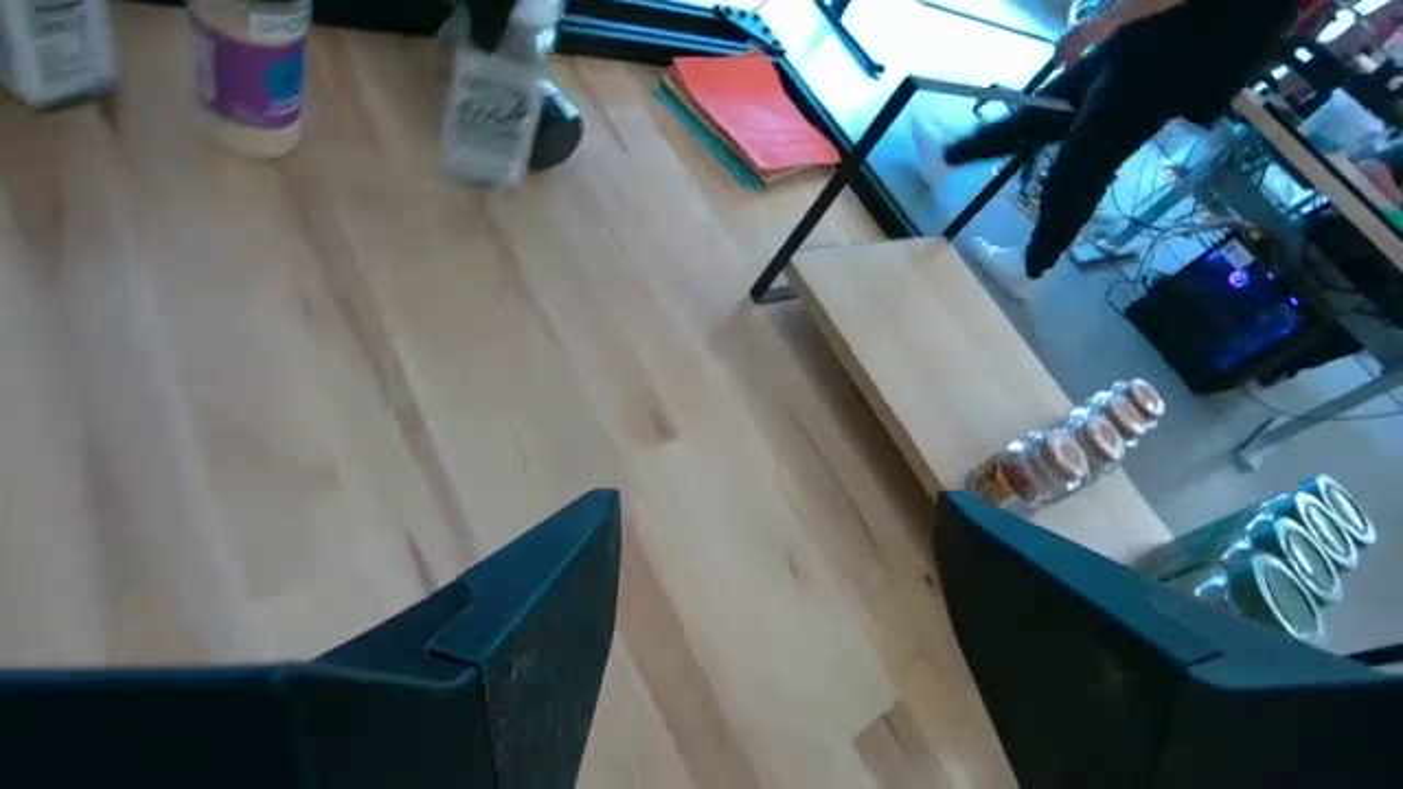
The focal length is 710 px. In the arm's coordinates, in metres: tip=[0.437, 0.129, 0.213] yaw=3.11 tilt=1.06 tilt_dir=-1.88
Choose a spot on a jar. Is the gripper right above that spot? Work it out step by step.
Jar: at (251, 33)
Spot straight below the gripper: (483, 758)
Gap right in the image ≈ -0.174 m
Gap up in the image ≈ 0.274 m
Image right, in the arm's axes = (cos(yaw), sin(yaw)) = (cos(3.11), sin(3.11)) = (-1.000, 0.032)
Image up, in the arm's axes = (-sin(yaw), cos(yaw)) = (-0.032, -1.000)
Move = gap right * image right + gap up * image up = -0.174 * (-1.000, 0.032) + 0.274 * (-0.032, -1.000) = (0.165, -0.280) m
Goal = tip + move = (0.437, 0.129) + (0.165, -0.280) = (0.602, -0.151) m
Length of the move = sqrt(0.165^2 + (-0.280)^2) = 0.325 m
Lined up (within 0.02 m)? 0.325 >= 0.02, so no
